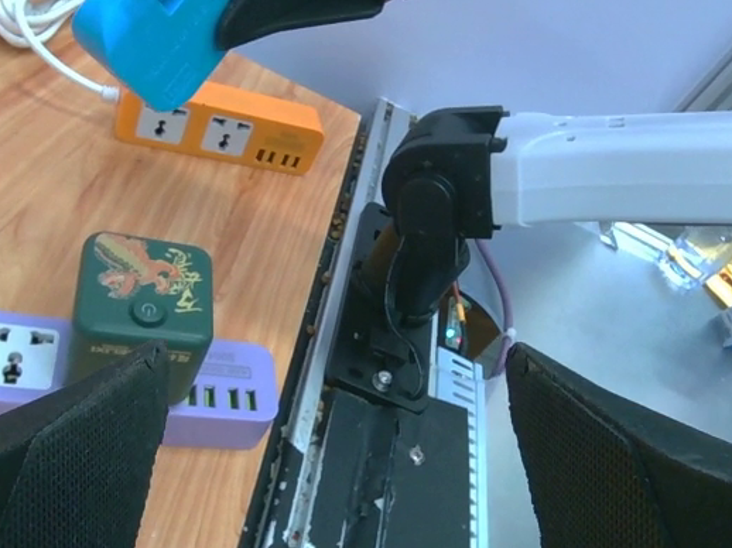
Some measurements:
Query: A crop window starts centred on the image; to bring it closer to the blue plug, should it slide left or right?
Result: Left.
Query: If the robot shifts sideways to the camera's right, does it go away from or toward the green adapter?
Result: Away from.
Query: Reading the photo as a north-up map, which of the green adapter or the blue plug would you reach first when walking in from its northern edge?
Result: The blue plug.
Query: Rejecting the object shown lower in the frame, which of the blue plug or the green adapter would be chosen?
Result: The blue plug.
Query: In a left-to-right scan of the image, is the blue plug met before or after the midpoint?
Result: Before.
Query: If a marble started at the green adapter and rolled straight toward the right edge of the photo, would it cross the photo's centre line?
Result: Yes.
